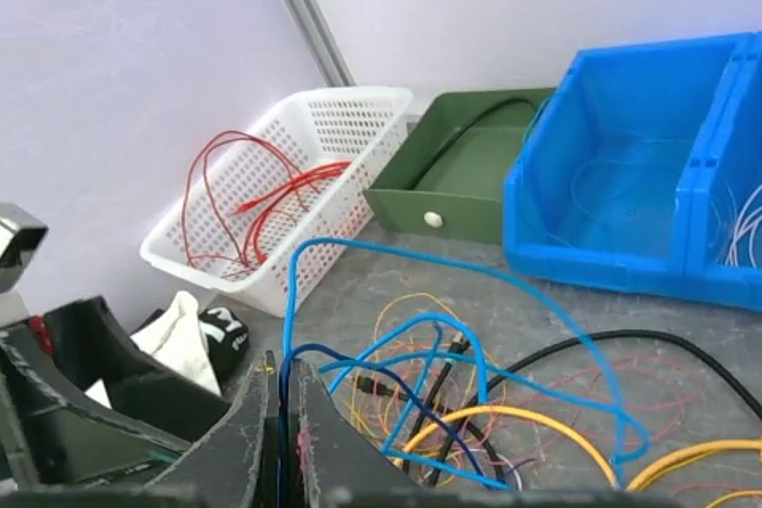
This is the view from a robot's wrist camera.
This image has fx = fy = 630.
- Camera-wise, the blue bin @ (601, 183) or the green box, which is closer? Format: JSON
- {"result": "blue bin"}
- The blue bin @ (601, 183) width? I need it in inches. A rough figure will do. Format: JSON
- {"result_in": 6}
